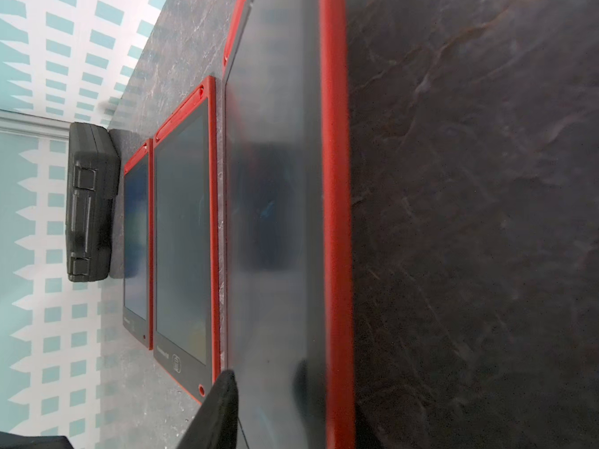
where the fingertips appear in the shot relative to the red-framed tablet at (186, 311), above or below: below
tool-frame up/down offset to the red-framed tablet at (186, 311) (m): 0.084 down
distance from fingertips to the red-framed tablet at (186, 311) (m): 0.174
